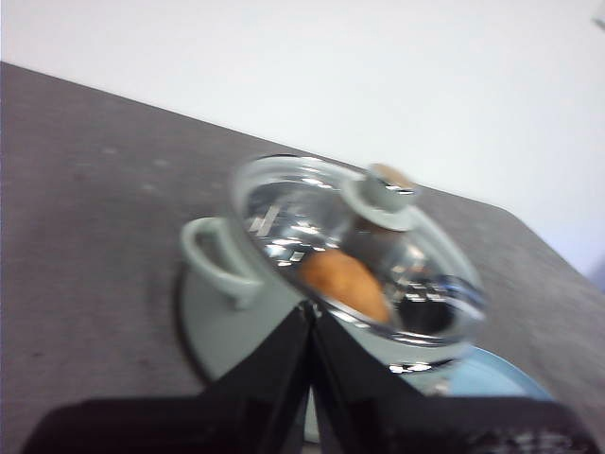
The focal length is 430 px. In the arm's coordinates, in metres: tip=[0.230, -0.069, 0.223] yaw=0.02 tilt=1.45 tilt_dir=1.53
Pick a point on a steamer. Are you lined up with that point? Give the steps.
Steamer: at (228, 313)
Where the gripper would land if lowered vertically: below the picture
Offset right in the picture ≈ -0.007 m
Offset up in the picture ≈ 0.128 m
Picture right, in the arm's axes = (cos(yaw), sin(yaw)) = (cos(0.02), sin(0.02)) = (1.000, 0.020)
Picture up, in the arm's axes = (-sin(yaw), cos(yaw)) = (-0.020, 1.000)
Move = offset right × picture right + offset up × picture up = -0.007 × (1.000, 0.020) + 0.128 × (-0.020, 1.000) = (-0.010, 0.128) m
New position = tip + move = (0.230, -0.069) + (-0.010, 0.128) = (0.220, 0.059) m
Length of the move = √((-0.010)² + 0.128²) = 0.128 m
Lined up (within 0.02 m)? 0.128 ≥ 0.02, so no
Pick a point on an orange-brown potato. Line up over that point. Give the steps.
Orange-brown potato: at (345, 282)
Where the gripper would land if lowered vertically: below the picture
Offset right in the picture ≈ 0.079 m
Offset up in the picture ≈ 0.189 m
Picture right, in the arm's axes = (cos(yaw), sin(yaw)) = (cos(0.02), sin(0.02)) = (1.000, 0.020)
Picture up, in the arm's axes = (-sin(yaw), cos(yaw)) = (-0.020, 1.000)
Move = offset right × picture right + offset up × picture up = 0.079 × (1.000, 0.020) + 0.189 × (-0.020, 1.000) = (0.075, 0.191) m
New position = tip + move = (0.230, -0.069) + (0.075, 0.191) = (0.305, 0.122) m
Length of the move = √(0.075² + 0.191²) = 0.205 m
Lined up before the move (within 0.02 m)? 0.205 ≥ 0.02, so no
